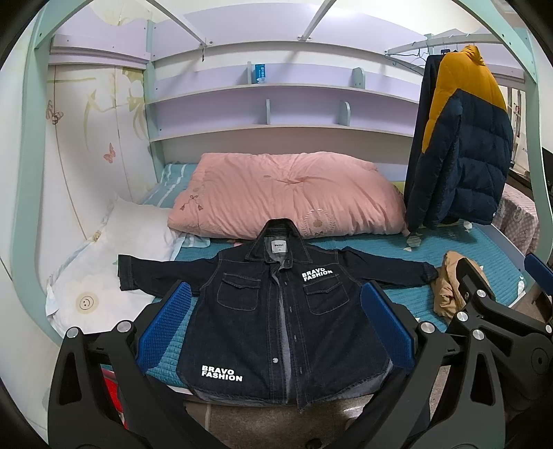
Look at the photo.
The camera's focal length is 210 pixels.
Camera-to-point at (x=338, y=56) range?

The point at (x=338, y=56) sits about 98.0 cm away.

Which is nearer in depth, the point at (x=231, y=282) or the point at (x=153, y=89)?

The point at (x=231, y=282) is nearer the lens.

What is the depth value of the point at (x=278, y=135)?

120.4 cm or so.

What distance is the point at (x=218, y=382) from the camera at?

The camera is 37.2 cm from the point at (x=218, y=382).

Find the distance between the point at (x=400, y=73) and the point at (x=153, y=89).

It comes to 165.6 cm.

